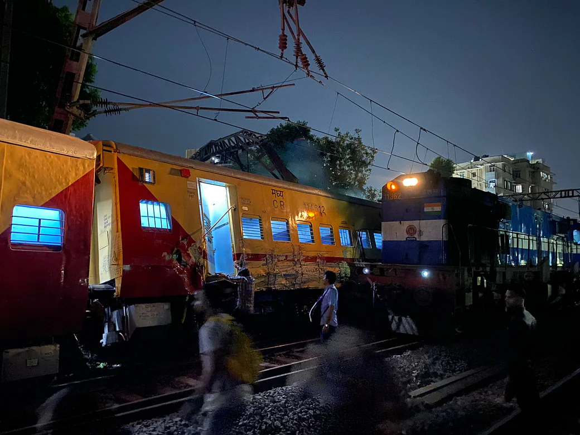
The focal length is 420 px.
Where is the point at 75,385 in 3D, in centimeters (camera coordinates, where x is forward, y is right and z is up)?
(611, -311, -243)

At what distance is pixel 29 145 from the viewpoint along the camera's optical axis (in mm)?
5516

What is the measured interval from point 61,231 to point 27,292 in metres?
0.89

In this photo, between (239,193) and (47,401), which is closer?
(47,401)

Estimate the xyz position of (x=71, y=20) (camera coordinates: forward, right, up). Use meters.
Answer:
(15.37, -7.96, 7.17)

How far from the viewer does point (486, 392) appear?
250 inches

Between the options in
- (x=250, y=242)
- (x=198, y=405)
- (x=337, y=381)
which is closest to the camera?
(x=198, y=405)

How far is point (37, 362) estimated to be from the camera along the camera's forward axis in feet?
17.6

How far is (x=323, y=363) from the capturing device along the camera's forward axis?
7504 millimetres

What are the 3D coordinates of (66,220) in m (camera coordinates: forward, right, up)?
(5.82, -3.09, -0.03)

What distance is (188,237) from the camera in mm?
8508

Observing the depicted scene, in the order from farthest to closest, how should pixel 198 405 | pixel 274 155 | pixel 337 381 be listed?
pixel 274 155 > pixel 337 381 > pixel 198 405

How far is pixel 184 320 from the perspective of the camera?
8445 mm

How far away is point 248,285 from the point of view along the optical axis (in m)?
9.23

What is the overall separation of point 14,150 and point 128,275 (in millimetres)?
2728

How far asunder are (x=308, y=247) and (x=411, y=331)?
3.44 meters

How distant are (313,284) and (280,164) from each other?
7388mm

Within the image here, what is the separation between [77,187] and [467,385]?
641 cm

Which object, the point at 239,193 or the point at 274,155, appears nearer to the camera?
the point at 239,193

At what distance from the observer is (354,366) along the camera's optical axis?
7.59 m

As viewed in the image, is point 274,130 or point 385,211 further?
point 274,130

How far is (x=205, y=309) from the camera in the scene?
873 cm

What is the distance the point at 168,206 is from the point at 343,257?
239 inches
